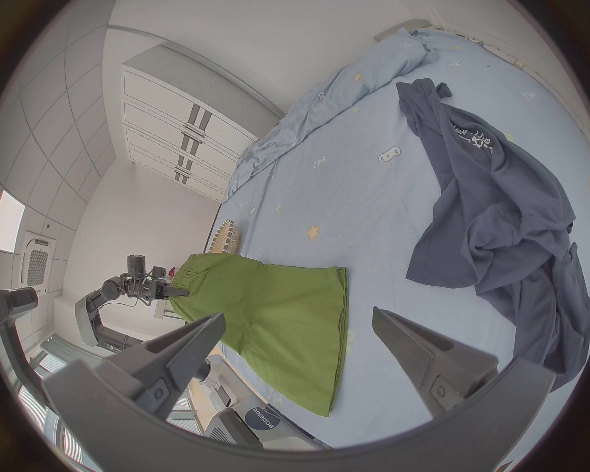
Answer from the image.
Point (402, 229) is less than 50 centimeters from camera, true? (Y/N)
Y
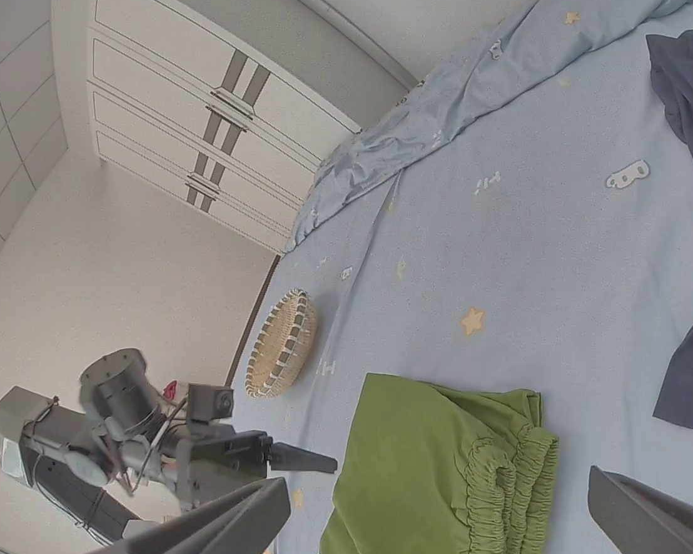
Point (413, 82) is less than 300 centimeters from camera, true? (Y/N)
Y
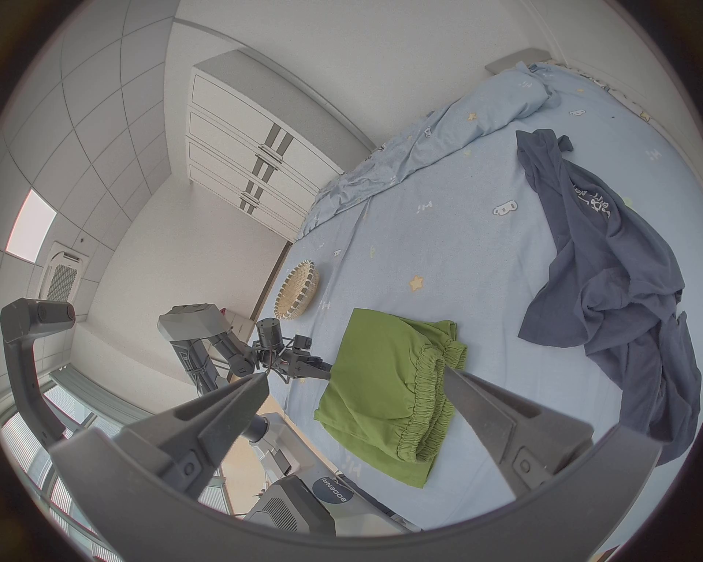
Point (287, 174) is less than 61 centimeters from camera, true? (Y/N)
N
